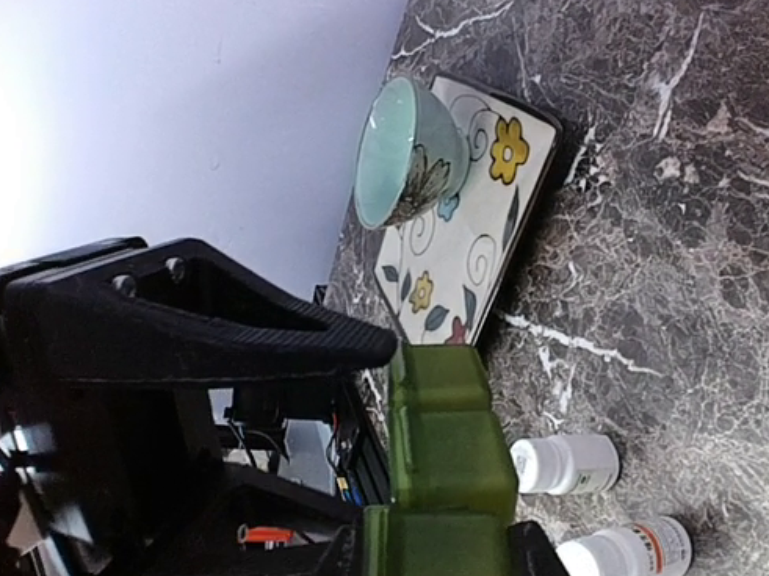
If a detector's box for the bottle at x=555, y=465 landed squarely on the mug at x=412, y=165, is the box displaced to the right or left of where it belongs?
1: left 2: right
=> 1
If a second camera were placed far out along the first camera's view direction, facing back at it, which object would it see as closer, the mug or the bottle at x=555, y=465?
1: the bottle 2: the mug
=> 2
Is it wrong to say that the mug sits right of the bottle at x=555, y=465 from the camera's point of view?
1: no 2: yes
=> 2
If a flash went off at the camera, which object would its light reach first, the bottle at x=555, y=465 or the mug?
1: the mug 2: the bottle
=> 2
